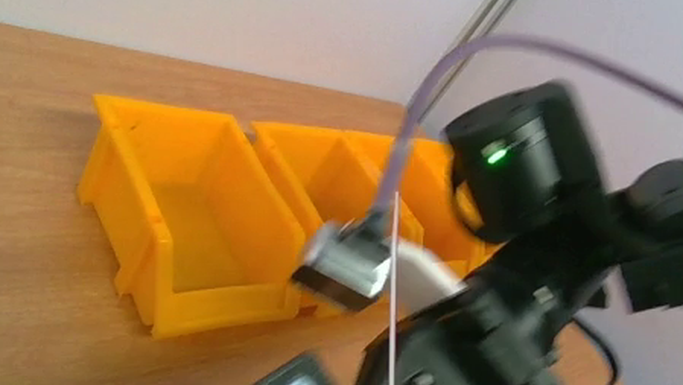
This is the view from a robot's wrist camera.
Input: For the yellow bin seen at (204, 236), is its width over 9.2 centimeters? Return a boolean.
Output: true
